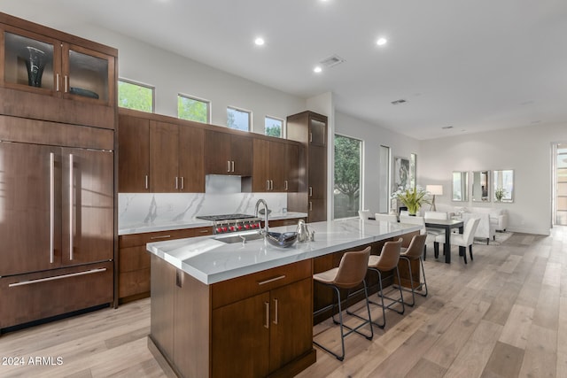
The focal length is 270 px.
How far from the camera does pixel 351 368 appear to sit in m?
2.01

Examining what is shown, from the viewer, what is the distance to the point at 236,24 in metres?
3.27

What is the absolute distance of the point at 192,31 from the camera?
344 cm

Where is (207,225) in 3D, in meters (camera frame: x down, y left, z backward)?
(0.50, 1.05, -3.74)

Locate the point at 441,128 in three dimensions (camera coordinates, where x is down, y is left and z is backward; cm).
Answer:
(-191, -501, -859)

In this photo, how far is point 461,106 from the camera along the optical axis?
6.35 meters

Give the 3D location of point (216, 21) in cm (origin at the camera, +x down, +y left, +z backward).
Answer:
(-199, 80, -323)

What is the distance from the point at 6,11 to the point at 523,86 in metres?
7.74

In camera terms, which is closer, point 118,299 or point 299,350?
point 299,350

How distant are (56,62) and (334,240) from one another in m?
3.22

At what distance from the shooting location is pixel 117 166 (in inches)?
117

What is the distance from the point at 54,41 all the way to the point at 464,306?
5.17m

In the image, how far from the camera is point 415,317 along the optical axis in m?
2.83

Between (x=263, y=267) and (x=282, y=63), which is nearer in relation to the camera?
(x=263, y=267)

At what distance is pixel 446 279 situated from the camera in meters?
4.04

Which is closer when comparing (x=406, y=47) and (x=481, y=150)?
(x=406, y=47)

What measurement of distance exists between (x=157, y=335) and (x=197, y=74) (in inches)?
146

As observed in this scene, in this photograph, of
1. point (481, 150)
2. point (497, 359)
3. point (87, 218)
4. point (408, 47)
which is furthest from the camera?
point (481, 150)

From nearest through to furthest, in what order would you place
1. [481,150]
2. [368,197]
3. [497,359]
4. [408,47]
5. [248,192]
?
[497,359] < [408,47] < [248,192] < [368,197] < [481,150]

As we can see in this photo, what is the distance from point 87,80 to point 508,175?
35.4ft

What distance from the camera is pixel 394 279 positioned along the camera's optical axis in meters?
3.69

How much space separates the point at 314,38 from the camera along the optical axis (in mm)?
3564

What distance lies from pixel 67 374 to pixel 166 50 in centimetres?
391
